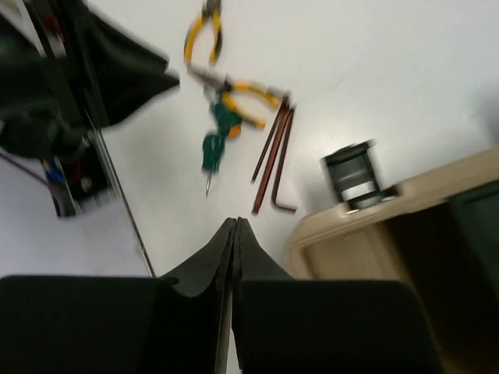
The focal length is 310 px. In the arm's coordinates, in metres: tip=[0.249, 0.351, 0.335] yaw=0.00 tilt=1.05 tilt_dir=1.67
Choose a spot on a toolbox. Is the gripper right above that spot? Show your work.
Toolbox: at (429, 238)
Going straight down, the gripper lands at: (280, 234)
Offset right in the picture ≈ 0.206 m
Offset up in the picture ≈ -0.004 m
Picture right, in the arm's axes = (cos(yaw), sin(yaw)) = (cos(0.00), sin(0.00)) = (1.000, 0.000)
Picture up, in the arm's axes = (-sin(yaw), cos(yaw)) = (0.000, 1.000)
Move = offset right · picture right + offset up · picture up = 0.206 · (1.000, 0.000) + (-0.004) · (0.000, 1.000) = (0.206, -0.004) m
New position = tip + move = (0.249, 0.351) + (0.206, -0.004) = (0.455, 0.347) m
Length of the move = √(0.206² + (-0.004)²) = 0.206 m
Lined up (within 0.02 m)? 0.206 ≥ 0.02, so no
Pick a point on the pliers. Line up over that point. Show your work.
Pliers: at (224, 87)
Going straight down, the gripper lands at: (280, 234)
Offset right in the picture ≈ -0.086 m
Offset up in the picture ≈ 0.230 m
Picture right, in the arm's axes = (cos(yaw), sin(yaw)) = (cos(0.00), sin(0.00)) = (1.000, 0.000)
Picture up, in the arm's axes = (-sin(yaw), cos(yaw)) = (0.000, 1.000)
Move = offset right · picture right + offset up · picture up = -0.086 · (1.000, 0.000) + 0.230 · (0.000, 1.000) = (-0.086, 0.230) m
New position = tip + move = (0.249, 0.351) + (-0.086, 0.230) = (0.163, 0.581) m
Length of the move = √((-0.086)² + 0.230²) = 0.246 m
Lined up already (within 0.02 m)? 0.246 ≥ 0.02, so no
